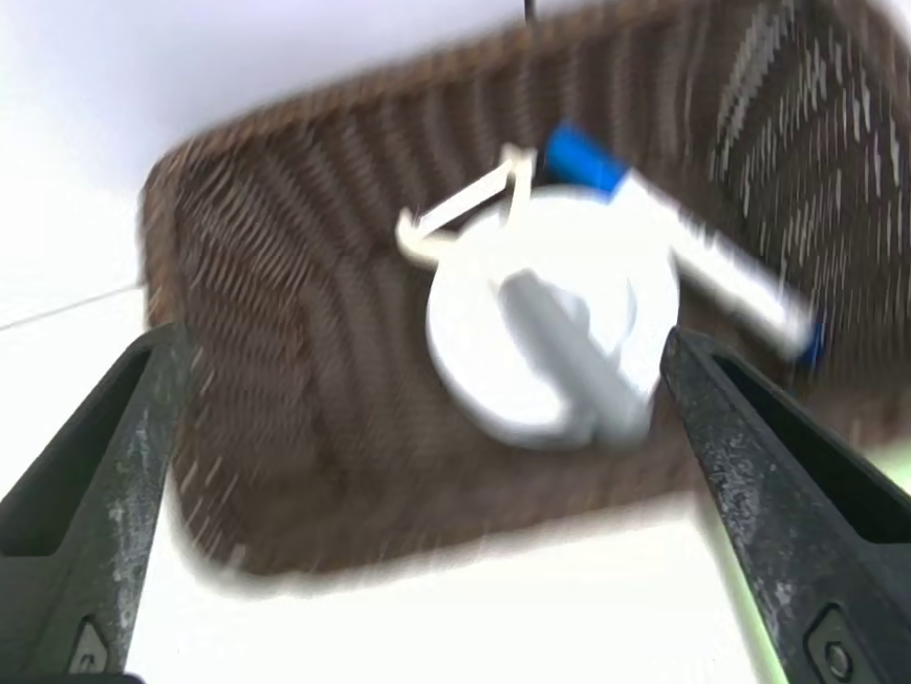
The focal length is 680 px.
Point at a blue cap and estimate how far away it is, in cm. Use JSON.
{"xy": [577, 158], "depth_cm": 32.1}
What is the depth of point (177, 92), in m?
0.30
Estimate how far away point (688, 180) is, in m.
0.34
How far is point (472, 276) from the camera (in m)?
0.31
